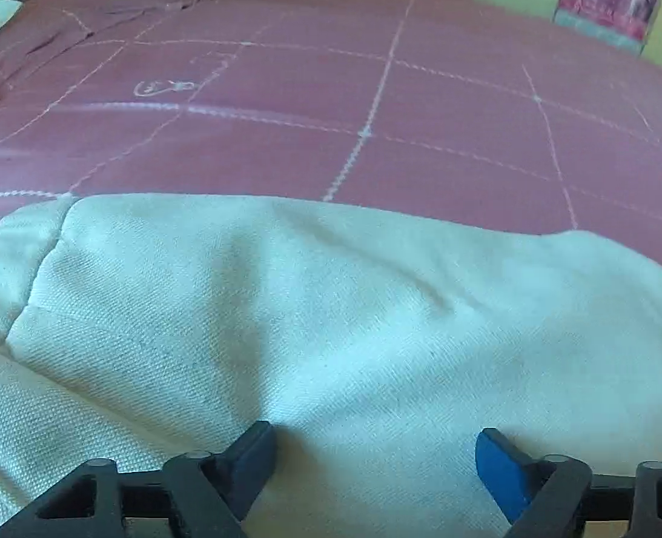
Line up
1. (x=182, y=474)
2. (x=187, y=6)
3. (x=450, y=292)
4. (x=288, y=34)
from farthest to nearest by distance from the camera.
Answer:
(x=187, y=6)
(x=288, y=34)
(x=450, y=292)
(x=182, y=474)

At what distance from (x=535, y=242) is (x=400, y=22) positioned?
0.477 m

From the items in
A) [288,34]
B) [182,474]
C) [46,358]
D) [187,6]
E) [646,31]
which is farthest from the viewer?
[646,31]

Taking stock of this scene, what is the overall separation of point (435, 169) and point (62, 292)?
0.766 feet

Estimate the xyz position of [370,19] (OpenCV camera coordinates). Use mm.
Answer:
(44, -341, 548)

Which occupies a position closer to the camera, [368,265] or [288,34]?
[368,265]

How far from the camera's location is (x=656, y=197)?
31.3 cm

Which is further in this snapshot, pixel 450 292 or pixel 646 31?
pixel 646 31

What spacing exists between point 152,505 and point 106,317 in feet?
0.285

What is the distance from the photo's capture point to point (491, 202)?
10.73 inches

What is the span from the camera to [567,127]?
0.372m

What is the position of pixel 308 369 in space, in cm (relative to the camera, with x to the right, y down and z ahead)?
(-0.8, 3.3, 14.8)

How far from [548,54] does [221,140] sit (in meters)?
0.527

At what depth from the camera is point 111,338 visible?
0.146 meters

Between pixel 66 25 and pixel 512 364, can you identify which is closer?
pixel 512 364

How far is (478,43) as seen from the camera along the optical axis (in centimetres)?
52.3

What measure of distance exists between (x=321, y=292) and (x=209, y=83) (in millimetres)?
285

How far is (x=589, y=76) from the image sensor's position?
0.524 m

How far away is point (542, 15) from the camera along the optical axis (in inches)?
55.96

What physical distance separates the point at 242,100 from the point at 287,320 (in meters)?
0.250

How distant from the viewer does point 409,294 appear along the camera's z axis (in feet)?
0.587

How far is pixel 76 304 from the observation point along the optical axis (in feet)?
0.482

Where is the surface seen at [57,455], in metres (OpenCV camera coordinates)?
(-0.081, 0.050, 0.105)
